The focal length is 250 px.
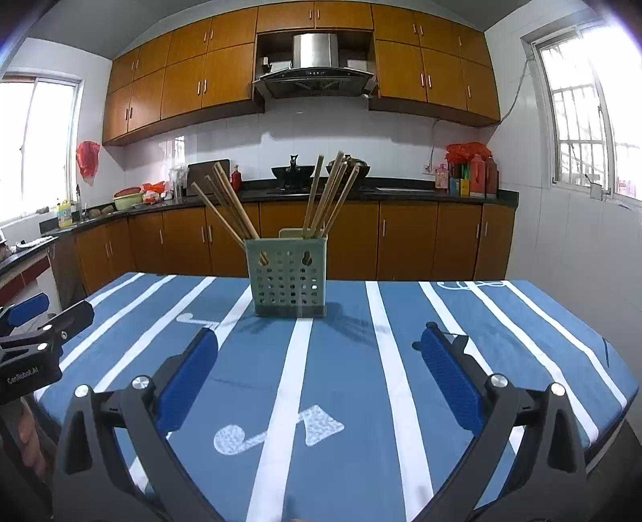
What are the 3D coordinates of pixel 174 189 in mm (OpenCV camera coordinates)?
(-1323, -662, 1894)

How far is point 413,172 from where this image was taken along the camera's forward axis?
195.7 cm

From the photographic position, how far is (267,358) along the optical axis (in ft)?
1.059

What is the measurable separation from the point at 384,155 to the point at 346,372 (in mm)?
2004

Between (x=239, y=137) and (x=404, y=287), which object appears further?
(x=239, y=137)

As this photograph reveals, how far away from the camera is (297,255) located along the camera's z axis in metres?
0.388

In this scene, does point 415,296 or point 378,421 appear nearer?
point 378,421

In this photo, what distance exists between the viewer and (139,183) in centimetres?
196.2

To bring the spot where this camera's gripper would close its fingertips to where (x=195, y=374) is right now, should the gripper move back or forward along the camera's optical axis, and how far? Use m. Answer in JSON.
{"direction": "back", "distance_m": 0.044}

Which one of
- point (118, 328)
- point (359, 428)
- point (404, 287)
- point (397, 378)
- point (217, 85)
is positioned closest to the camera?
point (359, 428)

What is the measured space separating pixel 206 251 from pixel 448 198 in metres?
1.710

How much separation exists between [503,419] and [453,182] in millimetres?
2198

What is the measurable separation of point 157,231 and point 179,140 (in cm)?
97.9

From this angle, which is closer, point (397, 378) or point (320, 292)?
point (397, 378)

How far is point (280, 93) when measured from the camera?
1.640 meters

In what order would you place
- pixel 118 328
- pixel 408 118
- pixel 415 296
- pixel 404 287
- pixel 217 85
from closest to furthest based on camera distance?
pixel 118 328, pixel 415 296, pixel 404 287, pixel 217 85, pixel 408 118

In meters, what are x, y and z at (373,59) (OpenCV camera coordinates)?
(0.415, -1.564, 1.391)

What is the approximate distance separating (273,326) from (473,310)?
0.392m

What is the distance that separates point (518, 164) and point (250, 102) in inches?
83.71

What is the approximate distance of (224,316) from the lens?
425 millimetres

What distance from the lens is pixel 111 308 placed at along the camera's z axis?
40.7cm

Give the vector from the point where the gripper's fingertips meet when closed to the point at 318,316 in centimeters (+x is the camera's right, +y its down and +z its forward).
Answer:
(-0.4, 5.9, 30.1)

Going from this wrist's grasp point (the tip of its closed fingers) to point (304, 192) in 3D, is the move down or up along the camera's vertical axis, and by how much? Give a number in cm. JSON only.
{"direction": "up", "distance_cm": 48.9}

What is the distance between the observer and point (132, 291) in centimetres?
49.7

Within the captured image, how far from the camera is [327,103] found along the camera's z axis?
1.783 meters

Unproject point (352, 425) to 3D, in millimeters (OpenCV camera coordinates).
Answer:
(34, 172, 217)

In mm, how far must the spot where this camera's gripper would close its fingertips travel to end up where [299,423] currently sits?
165
